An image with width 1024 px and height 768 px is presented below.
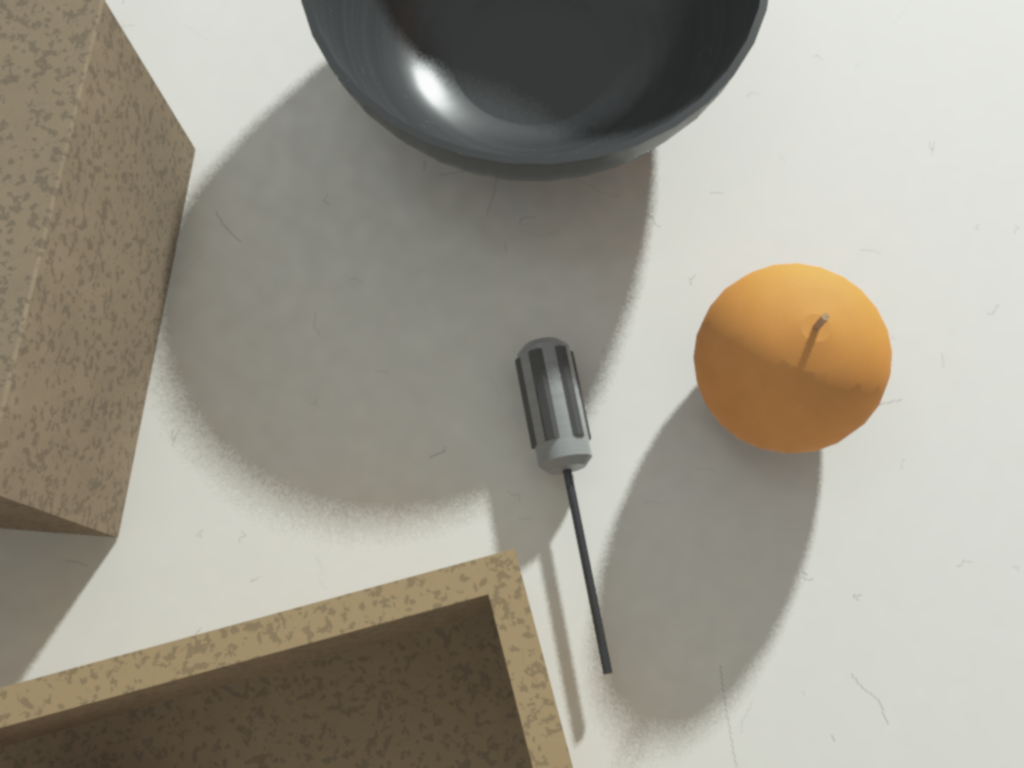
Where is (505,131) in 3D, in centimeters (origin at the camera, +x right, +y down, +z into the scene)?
(-0.3, -10.6, 40.0)

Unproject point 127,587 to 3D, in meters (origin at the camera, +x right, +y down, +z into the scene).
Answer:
(-0.141, 0.075, 0.350)

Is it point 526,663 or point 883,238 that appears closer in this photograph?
point 526,663

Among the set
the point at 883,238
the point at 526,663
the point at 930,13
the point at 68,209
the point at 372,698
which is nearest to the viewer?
the point at 526,663

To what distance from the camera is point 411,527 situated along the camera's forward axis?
356 millimetres

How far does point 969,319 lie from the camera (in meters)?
0.38

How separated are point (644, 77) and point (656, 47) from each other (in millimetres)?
14

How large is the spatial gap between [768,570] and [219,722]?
204 mm

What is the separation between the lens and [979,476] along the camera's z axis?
36.0cm

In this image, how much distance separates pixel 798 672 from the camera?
34.0 centimetres

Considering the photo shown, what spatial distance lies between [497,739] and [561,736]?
0.245ft

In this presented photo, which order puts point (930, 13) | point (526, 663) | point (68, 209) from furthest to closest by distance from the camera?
point (930, 13) → point (68, 209) → point (526, 663)

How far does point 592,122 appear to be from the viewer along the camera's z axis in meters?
0.40

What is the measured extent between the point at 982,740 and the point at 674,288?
198mm

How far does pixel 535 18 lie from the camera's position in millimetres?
418

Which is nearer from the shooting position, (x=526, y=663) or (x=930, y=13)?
(x=526, y=663)

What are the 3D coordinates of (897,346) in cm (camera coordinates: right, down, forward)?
(15.2, -1.5, 37.6)

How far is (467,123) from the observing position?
40.0cm

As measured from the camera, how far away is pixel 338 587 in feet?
1.15

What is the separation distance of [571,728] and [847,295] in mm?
177

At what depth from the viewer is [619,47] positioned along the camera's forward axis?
41.3 cm

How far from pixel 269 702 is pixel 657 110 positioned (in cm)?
27.1
